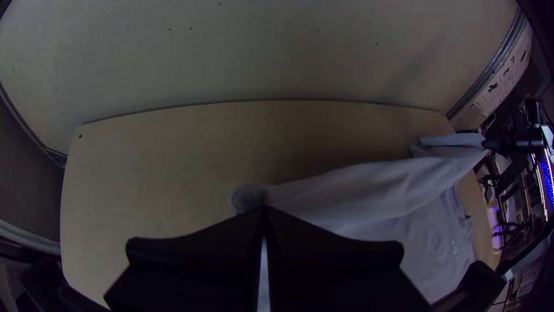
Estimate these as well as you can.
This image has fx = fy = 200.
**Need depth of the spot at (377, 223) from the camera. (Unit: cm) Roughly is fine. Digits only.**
27

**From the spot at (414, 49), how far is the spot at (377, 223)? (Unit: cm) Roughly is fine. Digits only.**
39

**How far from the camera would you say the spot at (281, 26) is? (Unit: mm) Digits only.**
249

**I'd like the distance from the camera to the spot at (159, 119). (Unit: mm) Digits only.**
295

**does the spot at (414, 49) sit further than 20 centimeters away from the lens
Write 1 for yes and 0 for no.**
1

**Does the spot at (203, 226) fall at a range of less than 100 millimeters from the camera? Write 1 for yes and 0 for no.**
0

